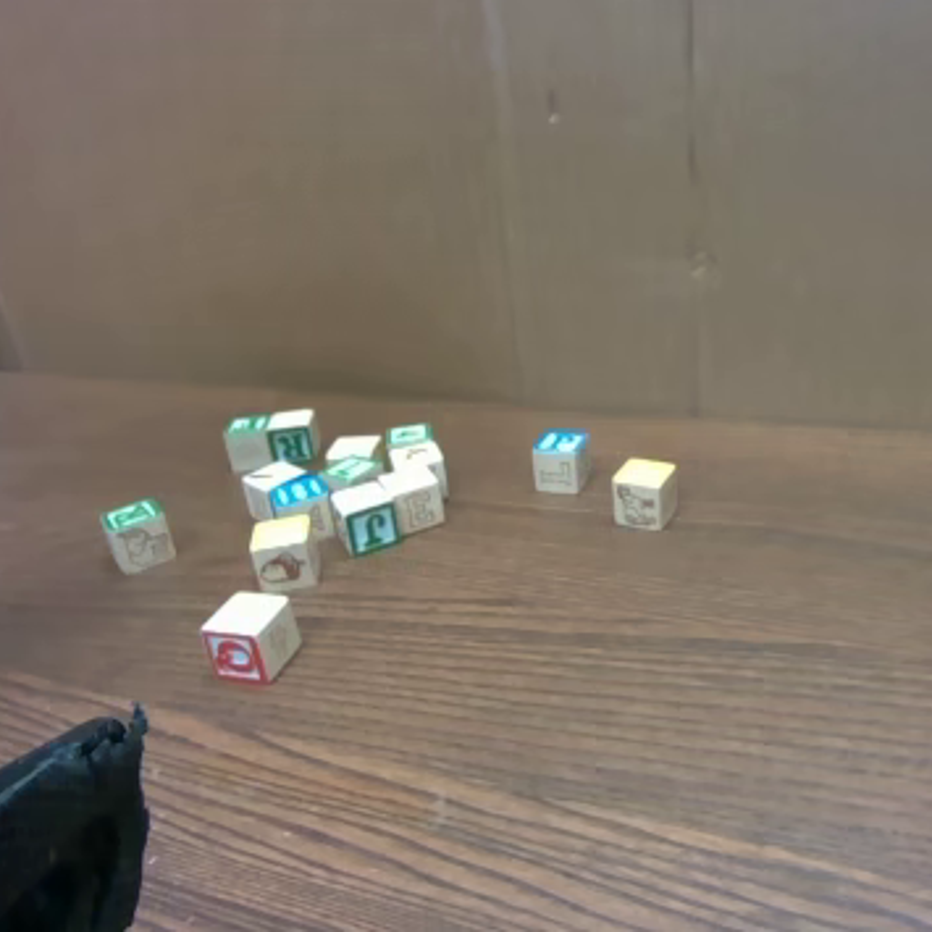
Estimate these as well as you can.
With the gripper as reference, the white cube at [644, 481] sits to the right.
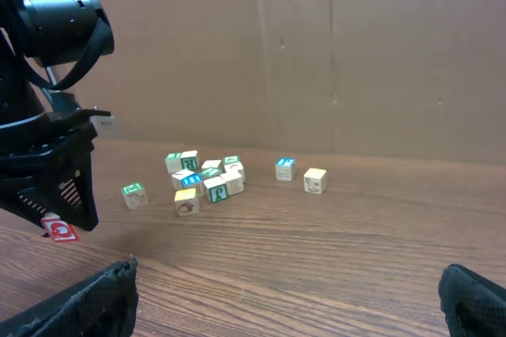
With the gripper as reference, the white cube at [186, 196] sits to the left.
